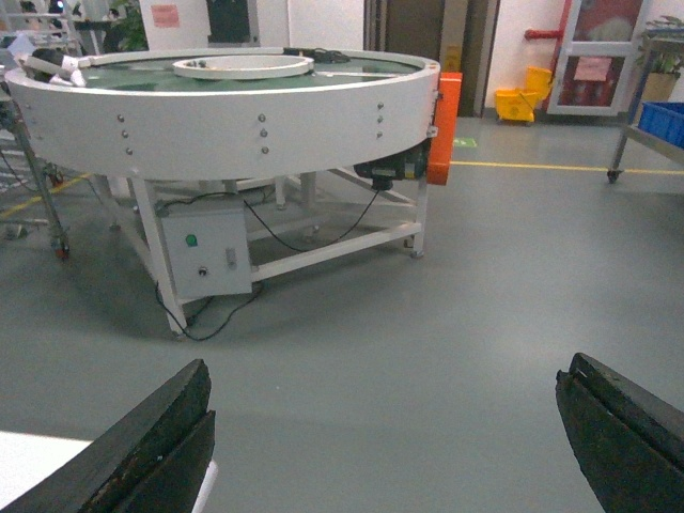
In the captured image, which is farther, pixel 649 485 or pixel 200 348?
pixel 200 348

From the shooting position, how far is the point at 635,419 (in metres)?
0.08

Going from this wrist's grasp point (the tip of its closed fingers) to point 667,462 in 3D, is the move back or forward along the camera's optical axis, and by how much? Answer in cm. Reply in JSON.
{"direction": "back", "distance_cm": 2.8}

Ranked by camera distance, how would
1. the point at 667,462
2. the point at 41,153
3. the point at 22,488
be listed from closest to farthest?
the point at 667,462, the point at 22,488, the point at 41,153

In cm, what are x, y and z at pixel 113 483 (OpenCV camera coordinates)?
(-3.6, 3.3, 6.6)

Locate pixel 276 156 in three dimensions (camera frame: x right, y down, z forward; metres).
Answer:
(-0.221, -0.325, 1.272)

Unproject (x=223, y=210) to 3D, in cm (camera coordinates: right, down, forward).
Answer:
(-41.2, -18.4, 139.7)

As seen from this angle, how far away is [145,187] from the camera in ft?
4.24

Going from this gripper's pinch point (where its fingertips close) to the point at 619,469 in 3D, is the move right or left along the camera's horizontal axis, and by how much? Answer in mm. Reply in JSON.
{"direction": "right", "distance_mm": 43}

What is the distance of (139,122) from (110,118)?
0.09 meters

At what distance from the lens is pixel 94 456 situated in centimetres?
6.9

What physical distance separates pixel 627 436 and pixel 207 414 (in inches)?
3.59

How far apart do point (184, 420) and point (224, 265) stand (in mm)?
1452

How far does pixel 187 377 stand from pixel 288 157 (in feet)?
4.13

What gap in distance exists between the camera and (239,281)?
152.5cm

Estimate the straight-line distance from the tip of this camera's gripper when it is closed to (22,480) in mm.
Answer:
337

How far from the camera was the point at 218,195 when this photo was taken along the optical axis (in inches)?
58.09

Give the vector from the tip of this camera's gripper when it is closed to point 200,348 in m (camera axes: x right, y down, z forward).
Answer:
(-0.549, 0.272, 1.446)

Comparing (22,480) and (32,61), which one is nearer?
(22,480)

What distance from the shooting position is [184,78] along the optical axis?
1.73m

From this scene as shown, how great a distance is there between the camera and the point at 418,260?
2.10 meters

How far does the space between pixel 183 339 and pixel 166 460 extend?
1640 mm

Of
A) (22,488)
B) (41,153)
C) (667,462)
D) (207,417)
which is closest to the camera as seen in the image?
(667,462)

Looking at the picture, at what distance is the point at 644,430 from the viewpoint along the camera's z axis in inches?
2.97

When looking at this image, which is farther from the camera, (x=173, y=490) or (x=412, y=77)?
(x=412, y=77)

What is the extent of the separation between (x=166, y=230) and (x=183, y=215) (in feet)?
0.24

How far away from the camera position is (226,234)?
1.43 meters
